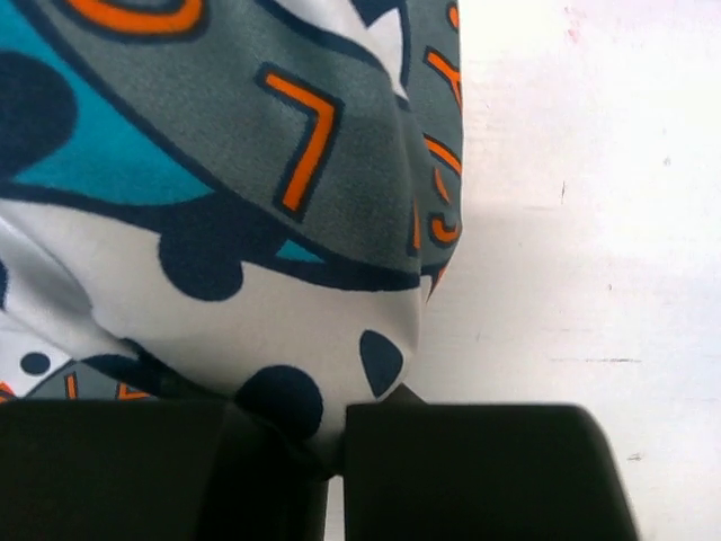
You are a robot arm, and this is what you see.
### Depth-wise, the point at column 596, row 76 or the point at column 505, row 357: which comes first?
the point at column 596, row 76

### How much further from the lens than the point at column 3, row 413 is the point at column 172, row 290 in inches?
1.4 inches

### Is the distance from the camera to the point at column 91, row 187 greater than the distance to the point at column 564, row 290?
no

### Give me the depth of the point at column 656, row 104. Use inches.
5.8 inches

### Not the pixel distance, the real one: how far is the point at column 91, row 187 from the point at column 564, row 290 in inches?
6.3 inches

